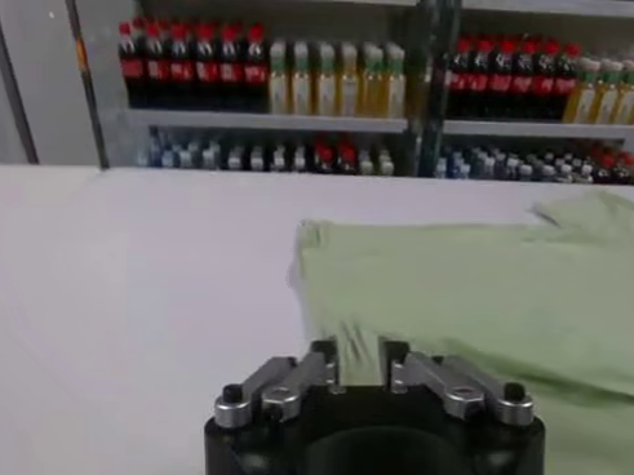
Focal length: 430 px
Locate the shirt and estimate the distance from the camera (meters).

(502, 284), 0.435 meters

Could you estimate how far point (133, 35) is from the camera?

Approx. 1.243 meters

